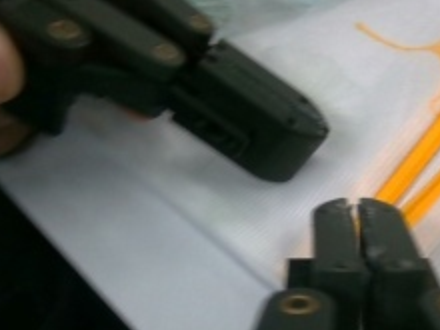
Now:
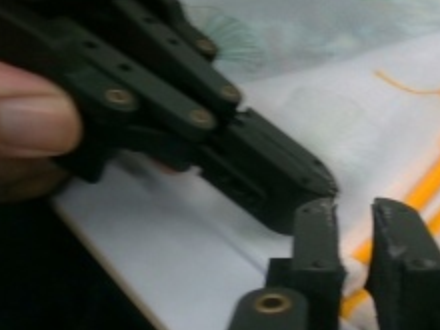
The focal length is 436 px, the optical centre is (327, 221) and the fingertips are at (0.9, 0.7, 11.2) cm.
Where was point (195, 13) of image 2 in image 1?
out of view
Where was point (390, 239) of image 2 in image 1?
[371, 239]
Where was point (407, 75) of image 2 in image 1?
[392, 28]
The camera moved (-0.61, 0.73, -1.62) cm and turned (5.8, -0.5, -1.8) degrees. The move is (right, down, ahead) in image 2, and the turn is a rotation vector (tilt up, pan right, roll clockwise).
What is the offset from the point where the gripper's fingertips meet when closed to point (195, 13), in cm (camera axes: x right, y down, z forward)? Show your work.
Same point in image 1: out of view, so can't triangulate
Estimated depth: about 21.2 cm
Right of the camera = (x - centre x) * depth / focal length = (195 - 327) * 21.2 / 436 = -6.4 cm
Down from the camera = (y - centre y) * depth / focal length = (13 - 221) * 21.2 / 436 = -10.1 cm
Offset = (right, down, depth) - fingertips = (-6.4, -10.1, 21.2) - (0.9, 0.7, 11.2) = (-7.3, -10.8, 10.0) cm
If I closed now, would that point be between the fingertips? no
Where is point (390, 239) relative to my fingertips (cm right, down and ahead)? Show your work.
Same point in image 1: (371, 239)
Lens distortion: small
Without the rotation = (371, 239) rotated by (-5.8, 0.5, 1.8) degrees = (374, 285)
Parallax in y = 285 - 239 = 46 px
Pixels from centre = 285 - 221 = 64 px
Depth = (focal length * move down - pixels from centre * move ahead) / parallax = (436 * 0.73 - 64 * (-1.62)) / 46 = (318.28 - (-103.68)) / 46 = 421.96 / 46 = 9.2 cm
Right of the camera = (x - centre x) * depth / focal length = (390 - 327) * 9.2 / 436 = 1.3 cm
Down from the camera = (y - centre y) * depth / focal length = (239 - 221) * 9.2 / 436 = 0.4 cm
Offset = (right, down, depth) - fingertips = (1.3, 0.4, 9.2) - (0.9, 0.7, 11.2) = (0.4, -0.3, -2.0) cm
If I closed now, would that point be between the fingertips? yes
